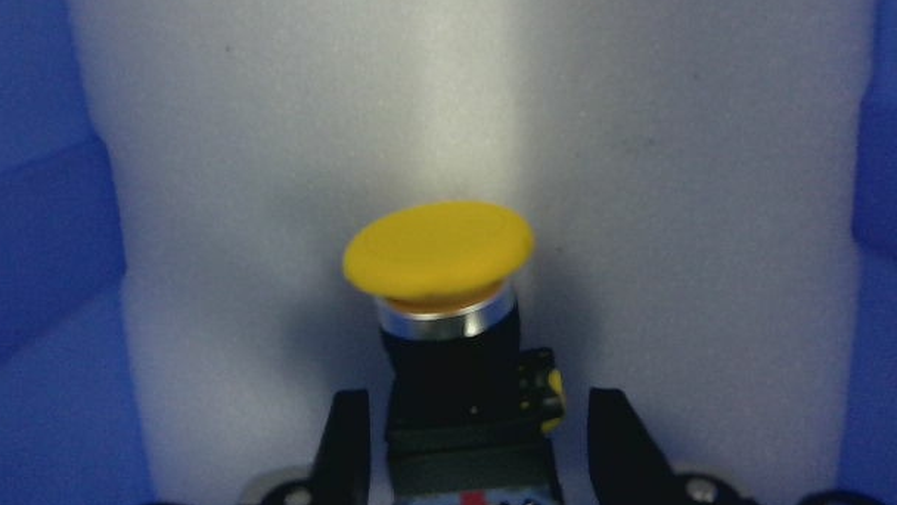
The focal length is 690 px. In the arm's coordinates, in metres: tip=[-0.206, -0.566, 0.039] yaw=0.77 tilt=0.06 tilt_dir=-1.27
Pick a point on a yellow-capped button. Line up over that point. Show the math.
Yellow-capped button: pixel (449, 248)
Going straight down, the gripper lands at: (478, 428)
Gap right in the picture ≈ -0.006 m
Gap up in the picture ≈ 0.047 m
Picture right, in the arm's axes = (cos(yaw), sin(yaw)) = (cos(0.77), sin(0.77)) = (0.718, 0.696)
Picture up, in the arm's axes = (-sin(yaw), cos(yaw)) = (-0.696, 0.718)
Move = gap right × picture right + gap up × picture up = -0.006 × (0.718, 0.696) + 0.047 × (-0.696, 0.718) = (-0.037, 0.030) m
New position = tip + move = (-0.206, -0.566) + (-0.037, 0.030) = (-0.243, -0.536) m
Distance to move = √((-0.037)² + 0.030²) = 0.048 m
Already lined up (within 0.02 m)? 0.048 ≥ 0.02, so no
